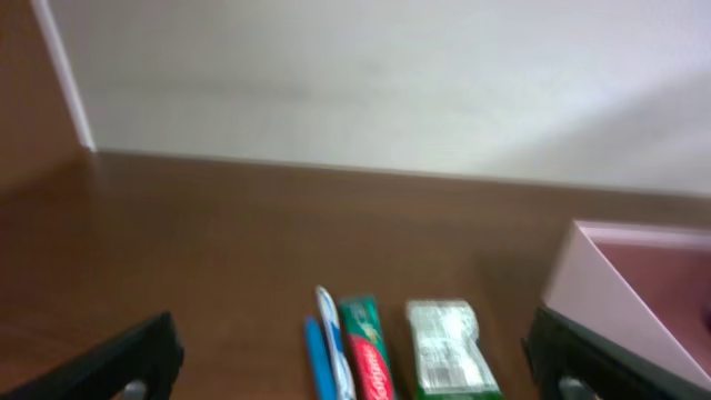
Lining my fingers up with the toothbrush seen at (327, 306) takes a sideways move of 1 inch left.
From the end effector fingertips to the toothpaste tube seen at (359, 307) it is 10 inches.
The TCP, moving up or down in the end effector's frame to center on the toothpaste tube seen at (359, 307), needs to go 6 inches down.
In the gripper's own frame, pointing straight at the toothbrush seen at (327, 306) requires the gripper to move down.
